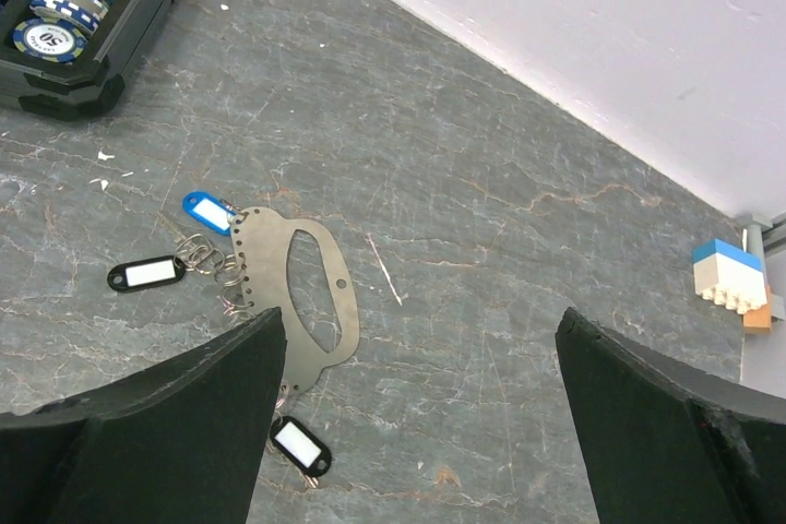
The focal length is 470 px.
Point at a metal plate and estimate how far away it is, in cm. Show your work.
Pixel: (262, 229)
Edges: (265, 208), (328, 366)
Size in pixels = sqrt((328 - 265)^2 + (366 - 208)^2) = 170 px
True size: about 13.7 cm
Depth = focal length * true size / size in pixels = 470 * 13.7 / 170 = 37.9 cm
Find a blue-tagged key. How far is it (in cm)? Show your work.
Pixel: (204, 207)
Edges: (186, 196), (229, 224)
Size in pixels = sqrt((229 - 186)^2 + (224 - 196)^2) = 51 px
True size: about 4.1 cm
Depth = focal length * true size / size in pixels = 470 * 4.1 / 51 = 37.8 cm
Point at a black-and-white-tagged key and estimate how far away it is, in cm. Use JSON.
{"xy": [156, 272], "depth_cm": 33.1}
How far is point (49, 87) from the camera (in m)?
0.313
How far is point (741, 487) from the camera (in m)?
0.063
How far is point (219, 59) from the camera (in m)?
0.429
